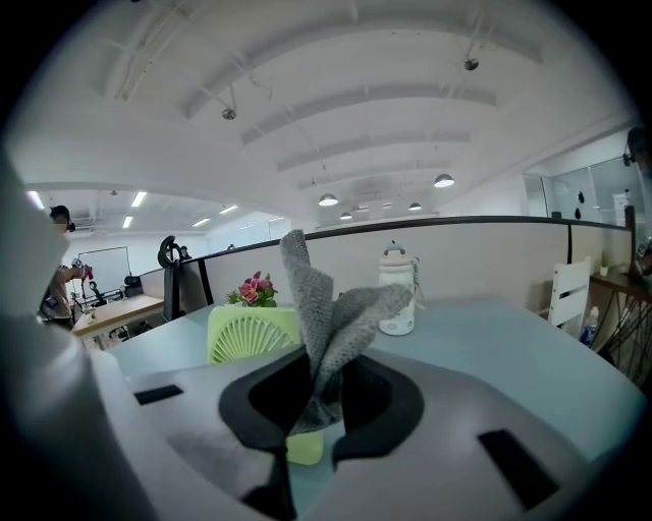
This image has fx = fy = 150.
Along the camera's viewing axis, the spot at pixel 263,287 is 385 mm out.
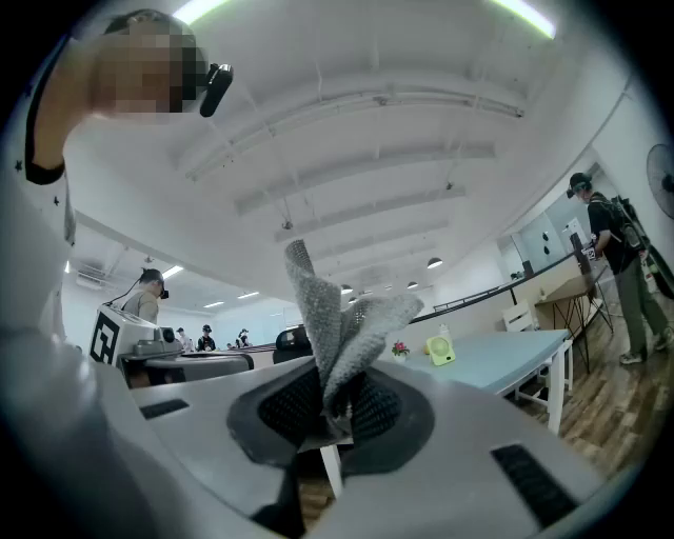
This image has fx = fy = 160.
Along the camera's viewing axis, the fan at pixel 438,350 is 732 mm out.
